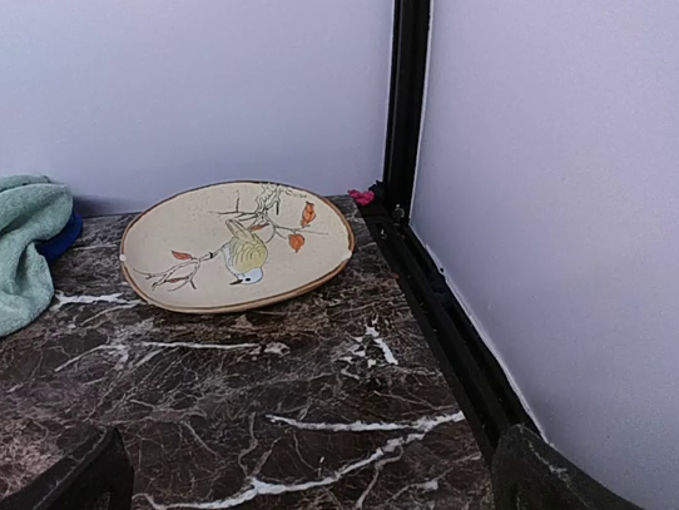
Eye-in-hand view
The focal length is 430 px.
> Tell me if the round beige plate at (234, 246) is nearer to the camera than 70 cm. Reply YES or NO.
YES.
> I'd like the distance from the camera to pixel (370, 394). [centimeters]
Somewhere near 25.7 cm.
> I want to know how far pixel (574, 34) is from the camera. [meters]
The camera is 0.212 m from pixel (574, 34).
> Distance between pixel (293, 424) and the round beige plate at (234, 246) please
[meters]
0.179 m or so.
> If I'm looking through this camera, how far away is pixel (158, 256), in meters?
I'd say 0.343 m.
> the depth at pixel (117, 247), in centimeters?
Looks like 37.4 cm.
